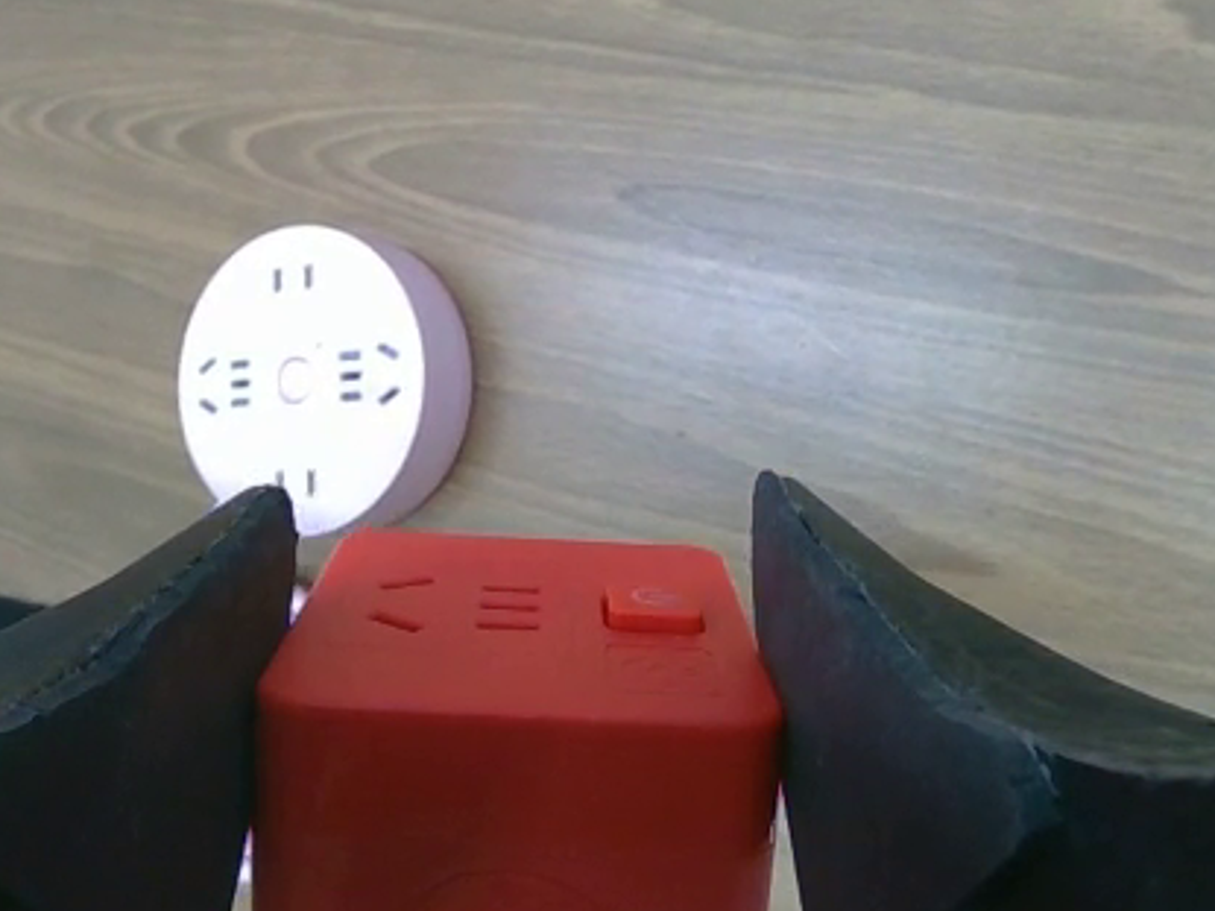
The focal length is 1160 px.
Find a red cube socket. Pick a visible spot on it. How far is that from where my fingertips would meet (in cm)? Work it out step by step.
Where the fingertips would meet: pixel (523, 509), depth ≈ 14.9 cm
Red cube socket: pixel (522, 733), depth ≈ 12.6 cm
Forward = object depth - fingertip depth = 12.6 - 14.9 = -2.3 cm
Right of the fingertips ≈ 0.1 cm
Down from the fingertips ≈ 2.1 cm
Total distance = sqrt(forward^2 + right^2 + down^2) = sqrt((-2.3)^2 + 0.1^2 + 2.1^2) = 3.1 cm
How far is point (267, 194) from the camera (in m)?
0.417
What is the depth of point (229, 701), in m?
0.119
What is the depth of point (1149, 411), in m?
0.285
